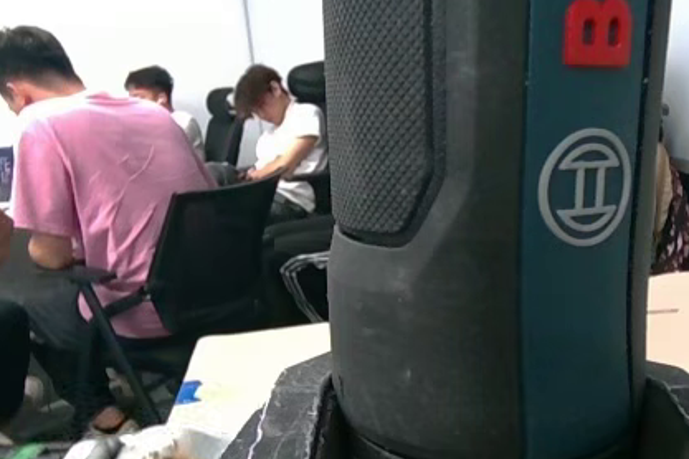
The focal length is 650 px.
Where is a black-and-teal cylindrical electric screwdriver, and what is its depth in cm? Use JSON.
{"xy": [496, 33], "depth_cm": 5.7}
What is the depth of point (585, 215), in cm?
6.3
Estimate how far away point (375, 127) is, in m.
0.06
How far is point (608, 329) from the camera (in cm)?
6.8
